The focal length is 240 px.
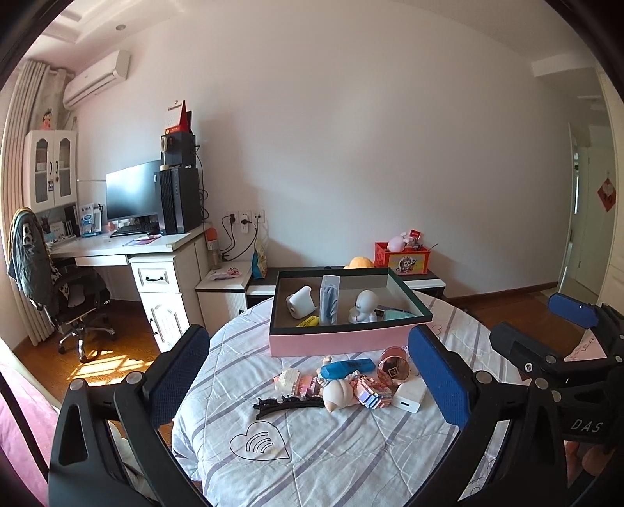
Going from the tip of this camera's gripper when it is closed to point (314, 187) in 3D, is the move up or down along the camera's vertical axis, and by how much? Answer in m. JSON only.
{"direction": "up", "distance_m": 0.463}

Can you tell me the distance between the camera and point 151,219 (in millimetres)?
1367

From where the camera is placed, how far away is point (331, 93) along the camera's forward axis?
1273 mm

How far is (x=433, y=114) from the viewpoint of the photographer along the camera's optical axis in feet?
4.279

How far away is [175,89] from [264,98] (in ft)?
2.227

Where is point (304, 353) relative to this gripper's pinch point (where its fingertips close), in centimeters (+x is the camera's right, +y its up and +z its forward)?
(-0.4, -12.2, 23.6)

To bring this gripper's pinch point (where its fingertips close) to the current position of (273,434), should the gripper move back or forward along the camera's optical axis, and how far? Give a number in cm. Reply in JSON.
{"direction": "forward", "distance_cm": 9.3}

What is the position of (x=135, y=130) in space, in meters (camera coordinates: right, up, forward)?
(-1.276, 0.936, 1.260)

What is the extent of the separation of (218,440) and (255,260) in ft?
3.944

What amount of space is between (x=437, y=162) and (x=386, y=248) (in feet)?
2.384

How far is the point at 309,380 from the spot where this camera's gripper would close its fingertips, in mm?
210

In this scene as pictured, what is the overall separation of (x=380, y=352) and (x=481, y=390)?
1.118 feet

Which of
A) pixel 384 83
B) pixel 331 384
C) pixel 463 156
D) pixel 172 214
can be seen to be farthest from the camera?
pixel 463 156

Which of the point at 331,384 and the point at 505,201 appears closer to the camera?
the point at 331,384

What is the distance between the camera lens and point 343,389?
0.258 m

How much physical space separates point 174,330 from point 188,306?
180 mm

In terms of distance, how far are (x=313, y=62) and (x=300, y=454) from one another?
1796mm

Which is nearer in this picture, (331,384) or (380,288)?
(331,384)

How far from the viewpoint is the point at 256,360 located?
1.156 ft

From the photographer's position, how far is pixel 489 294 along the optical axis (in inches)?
68.23

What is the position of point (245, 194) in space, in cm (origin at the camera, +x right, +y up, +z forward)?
(-38.4, 39.6, 144.6)

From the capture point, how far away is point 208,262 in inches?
56.06

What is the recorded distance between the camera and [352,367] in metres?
0.300

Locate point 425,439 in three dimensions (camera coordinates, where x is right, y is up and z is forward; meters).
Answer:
(0.138, -0.214, 0.194)

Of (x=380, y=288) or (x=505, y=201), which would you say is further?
(x=505, y=201)

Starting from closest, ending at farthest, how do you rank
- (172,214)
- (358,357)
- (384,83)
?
(358,357) → (172,214) → (384,83)

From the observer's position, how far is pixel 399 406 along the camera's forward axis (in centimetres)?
25.2
